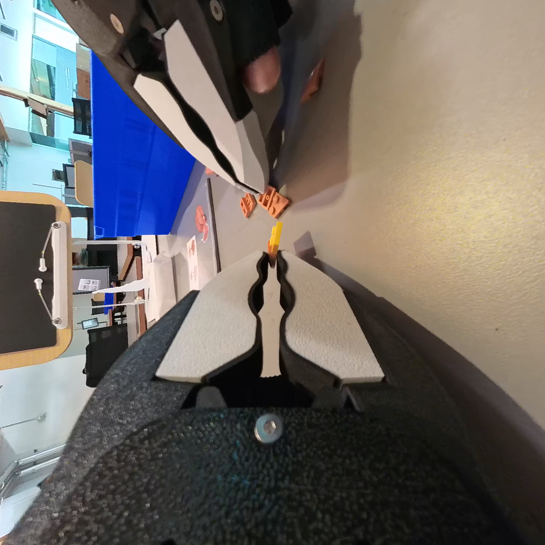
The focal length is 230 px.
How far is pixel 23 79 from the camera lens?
4.601 metres

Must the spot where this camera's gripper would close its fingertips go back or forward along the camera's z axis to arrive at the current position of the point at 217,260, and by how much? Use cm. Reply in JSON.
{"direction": "forward", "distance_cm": 9.4}

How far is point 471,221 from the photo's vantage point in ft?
0.260

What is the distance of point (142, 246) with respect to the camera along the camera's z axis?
577 mm

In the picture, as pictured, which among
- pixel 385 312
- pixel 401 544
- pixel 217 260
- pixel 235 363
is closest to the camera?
pixel 401 544

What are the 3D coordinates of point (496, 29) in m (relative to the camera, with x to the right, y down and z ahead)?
(0.072, -0.078, 0.074)

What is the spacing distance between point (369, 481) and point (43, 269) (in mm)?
623

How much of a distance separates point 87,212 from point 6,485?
6375 millimetres

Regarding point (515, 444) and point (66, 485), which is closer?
point (66, 485)

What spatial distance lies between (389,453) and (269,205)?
0.486 ft

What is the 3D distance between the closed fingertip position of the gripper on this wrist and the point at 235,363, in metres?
0.086

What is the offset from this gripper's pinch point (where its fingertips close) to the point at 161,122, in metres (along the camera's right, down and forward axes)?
(-0.070, -0.086, 0.004)

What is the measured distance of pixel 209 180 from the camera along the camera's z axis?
0.254m

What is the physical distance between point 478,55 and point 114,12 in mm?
145

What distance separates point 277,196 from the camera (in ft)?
0.513

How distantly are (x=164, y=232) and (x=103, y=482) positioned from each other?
1.272 feet

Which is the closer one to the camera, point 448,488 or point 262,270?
point 448,488

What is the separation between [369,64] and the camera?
0.352 ft

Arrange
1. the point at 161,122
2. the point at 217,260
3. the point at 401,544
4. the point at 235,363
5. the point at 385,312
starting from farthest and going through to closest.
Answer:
the point at 217,260
the point at 161,122
the point at 385,312
the point at 235,363
the point at 401,544

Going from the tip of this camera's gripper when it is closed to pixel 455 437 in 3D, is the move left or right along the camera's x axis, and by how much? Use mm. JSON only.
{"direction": "right", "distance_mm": 42}

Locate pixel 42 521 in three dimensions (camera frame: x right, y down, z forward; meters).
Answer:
(-0.040, 0.044, 0.040)

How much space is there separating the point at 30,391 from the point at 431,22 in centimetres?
748.7

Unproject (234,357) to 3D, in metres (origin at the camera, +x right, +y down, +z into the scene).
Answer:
(-0.011, 0.025, 0.068)

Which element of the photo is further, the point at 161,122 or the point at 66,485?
the point at 161,122

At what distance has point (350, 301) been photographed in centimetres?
9.0

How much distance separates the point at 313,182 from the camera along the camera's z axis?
13.6 cm

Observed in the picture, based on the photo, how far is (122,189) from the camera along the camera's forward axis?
0.925 feet
